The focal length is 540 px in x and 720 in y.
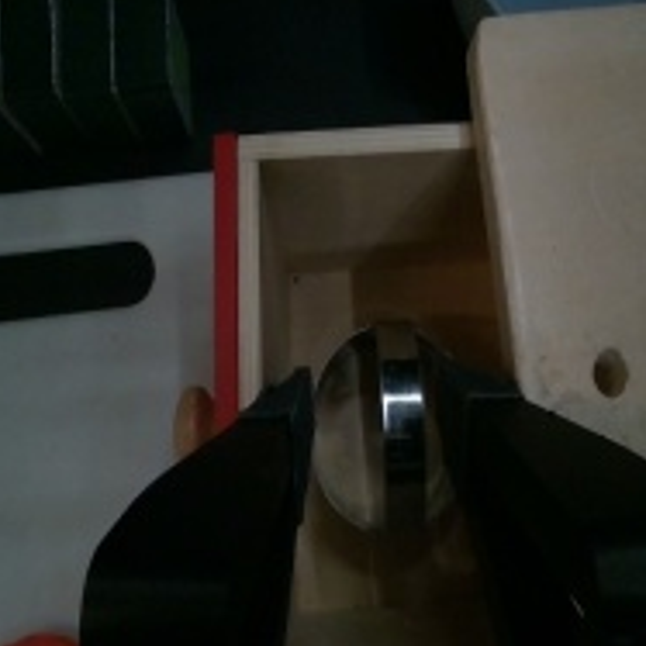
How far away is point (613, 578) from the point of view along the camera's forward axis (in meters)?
0.069

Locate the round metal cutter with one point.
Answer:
(381, 457)

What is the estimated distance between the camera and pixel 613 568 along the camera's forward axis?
0.069m

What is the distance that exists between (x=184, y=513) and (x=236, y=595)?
0.046 feet

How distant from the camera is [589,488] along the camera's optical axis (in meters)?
0.080

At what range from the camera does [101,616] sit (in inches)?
2.79

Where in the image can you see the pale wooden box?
(633, 198)

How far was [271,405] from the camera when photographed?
11.7cm

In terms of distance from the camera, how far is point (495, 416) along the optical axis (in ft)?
0.349

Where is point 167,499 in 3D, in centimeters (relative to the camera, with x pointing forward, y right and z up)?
(8.5, -2.4, -2.1)

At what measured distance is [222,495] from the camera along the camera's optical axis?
86 mm

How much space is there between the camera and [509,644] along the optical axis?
10.2 centimetres

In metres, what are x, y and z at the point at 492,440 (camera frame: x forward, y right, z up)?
(0.103, 0.033, -0.017)
